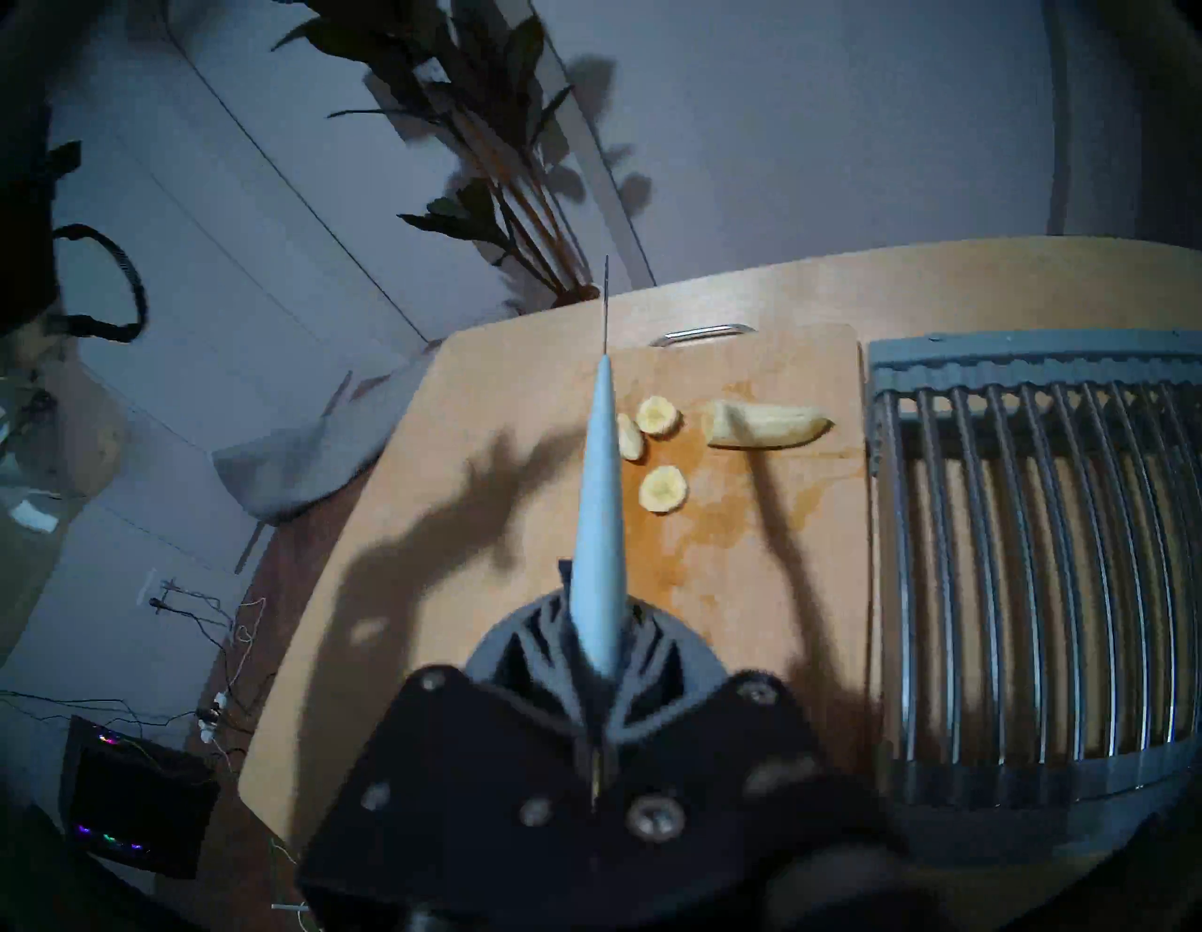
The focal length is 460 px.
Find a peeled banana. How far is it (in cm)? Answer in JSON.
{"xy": [740, 425], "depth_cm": 29.9}
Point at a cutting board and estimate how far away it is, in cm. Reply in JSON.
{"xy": [461, 525], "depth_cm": 41.4}
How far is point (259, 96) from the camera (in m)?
1.328
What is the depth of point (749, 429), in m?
0.297
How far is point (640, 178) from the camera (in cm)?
144.5
